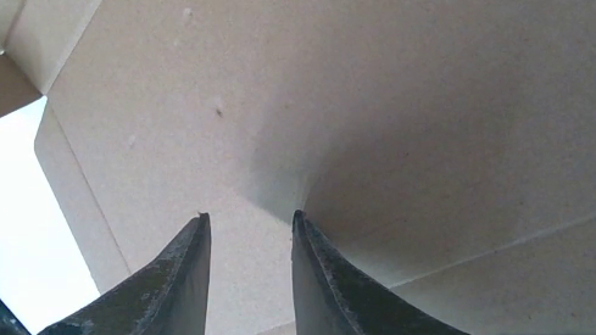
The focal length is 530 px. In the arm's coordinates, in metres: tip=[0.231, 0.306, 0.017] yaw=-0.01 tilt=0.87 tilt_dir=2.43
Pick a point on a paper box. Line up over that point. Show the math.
Paper box: at (418, 61)
Spot straight below the gripper: (284, 213)
Gap right in the picture ~ 0.037 m
Gap up in the picture ~ 0.050 m
Picture right, in the arm's axes = (cos(yaw), sin(yaw)) = (cos(-0.01), sin(-0.01)) = (1.000, -0.010)
Picture up, in the arm's axes = (-sin(yaw), cos(yaw)) = (0.010, 1.000)
Move = gap right * picture right + gap up * picture up = 0.037 * (1.000, -0.010) + 0.050 * (0.010, 1.000) = (0.037, 0.050) m
Goal = tip + move = (0.231, 0.306) + (0.037, 0.050) = (0.268, 0.356) m
Distance to move = sqrt(0.037**2 + 0.050**2) = 0.062 m
Lined up already (within 0.02 m)? 0.062 >= 0.02, so no
